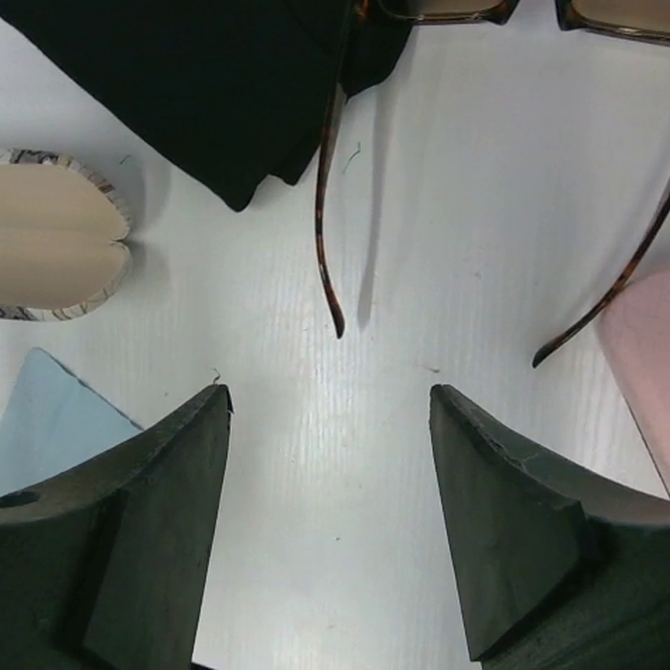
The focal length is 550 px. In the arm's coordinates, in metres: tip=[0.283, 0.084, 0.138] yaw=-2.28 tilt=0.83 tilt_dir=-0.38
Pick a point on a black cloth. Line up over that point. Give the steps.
Black cloth: pixel (218, 77)
Where the gripper would land: (419, 339)
Gap right in the picture ≈ -0.097 m
Gap up in the picture ≈ 0.127 m
Picture right, in the arm's axes = (cos(yaw), sin(yaw)) = (cos(-2.28), sin(-2.28)) = (-0.651, -0.759)
Picture up, in the arm's axes = (-sin(yaw), cos(yaw)) = (0.759, -0.651)
Move = gap right × picture right + gap up × picture up = -0.097 × (-0.651, -0.759) + 0.127 × (0.759, -0.651) = (0.160, -0.009) m
New position = tip + move = (0.283, 0.084) + (0.160, -0.009) = (0.443, 0.075) m
Length of the move = √(0.160² + (-0.009)²) = 0.160 m
Lined up already (within 0.02 m)? 0.160 ≥ 0.02, so no
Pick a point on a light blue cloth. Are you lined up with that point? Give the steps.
Light blue cloth: pixel (55, 426)
Where the gripper would land: (419, 339)
Gap right in the picture ≈ -0.238 m
Gap up in the picture ≈ -0.068 m
Picture right, in the arm's axes = (cos(yaw), sin(yaw)) = (cos(-2.28), sin(-2.28)) = (-0.651, -0.759)
Picture up, in the arm's axes = (-sin(yaw), cos(yaw)) = (0.759, -0.651)
Move = gap right × picture right + gap up × picture up = -0.238 × (-0.651, -0.759) + (-0.068) × (0.759, -0.651) = (0.103, 0.225) m
New position = tip + move = (0.283, 0.084) + (0.103, 0.225) = (0.386, 0.309) m
Length of the move = √(0.103² + 0.225²) = 0.247 m
Lined up (within 0.02 m)? 0.247 ≥ 0.02, so no
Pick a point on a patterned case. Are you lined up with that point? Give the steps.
Patterned case: pixel (40, 221)
Where the gripper would land: (419, 339)
Gap right in the picture ≈ -0.229 m
Gap up in the picture ≈ 0.062 m
Picture right, in the arm's axes = (cos(yaw), sin(yaw)) = (cos(-2.28), sin(-2.28)) = (-0.651, -0.759)
Picture up, in the arm's axes = (-sin(yaw), cos(yaw)) = (0.759, -0.651)
Move = gap right × picture right + gap up × picture up = -0.229 × (-0.651, -0.759) + 0.062 × (0.759, -0.651) = (0.196, 0.133) m
New position = tip + move = (0.283, 0.084) + (0.196, 0.133) = (0.479, 0.217) m
Length of the move = √(0.196² + 0.133²) = 0.237 m
Lined up (within 0.02 m)? 0.237 ≥ 0.02, so no
